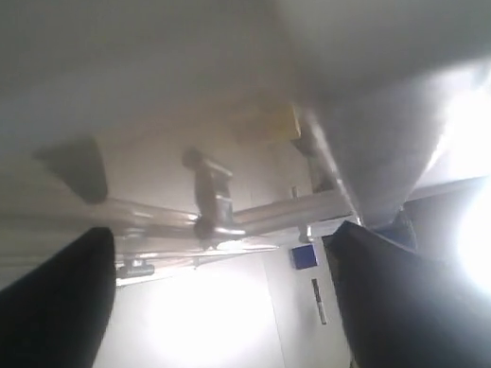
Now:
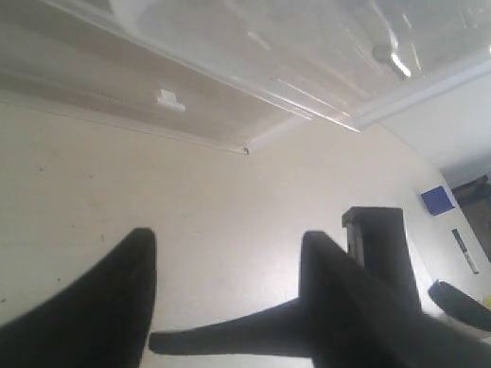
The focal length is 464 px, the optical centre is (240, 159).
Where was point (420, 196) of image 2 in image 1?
[291, 251]
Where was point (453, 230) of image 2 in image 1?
[313, 279]
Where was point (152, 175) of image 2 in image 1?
out of view
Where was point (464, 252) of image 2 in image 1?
[318, 302]
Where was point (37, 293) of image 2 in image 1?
out of view
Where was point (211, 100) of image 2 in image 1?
hidden
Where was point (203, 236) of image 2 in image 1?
out of view
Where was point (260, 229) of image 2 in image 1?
out of view
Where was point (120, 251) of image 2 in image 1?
on the gripper
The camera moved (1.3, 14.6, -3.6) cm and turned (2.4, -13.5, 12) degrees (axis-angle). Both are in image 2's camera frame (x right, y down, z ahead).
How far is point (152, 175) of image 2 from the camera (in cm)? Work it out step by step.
Match in image 1: out of view, so can't triangulate
Depth by eye: about 32.5 cm
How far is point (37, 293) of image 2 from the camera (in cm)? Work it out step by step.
Match in image 1: out of view, so can't triangulate
Depth by eye: about 21.2 cm
